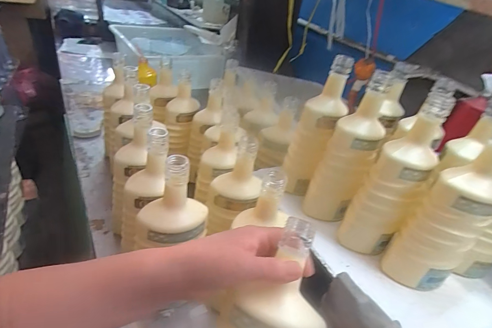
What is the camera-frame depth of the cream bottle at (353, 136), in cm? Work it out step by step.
Edge pixels: (388, 72), (320, 220)
True span across the line of sight: about 27.3 cm
Apparent span = sqrt((388 - 320)^2 + (220 - 72)^2) = 163 px
Focal length: about 310 px
Depth = focal length * true span / apparent span = 310 * 27.3 / 163 = 51.9 cm
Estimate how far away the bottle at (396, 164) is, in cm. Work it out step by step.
Edge pixels: (449, 92), (355, 251)
True span across the line of sight: about 27.7 cm
Apparent span = sqrt((449 - 355)^2 + (251 - 92)^2) = 185 px
Depth = focal length * true span / apparent span = 310 * 27.7 / 185 = 46.4 cm
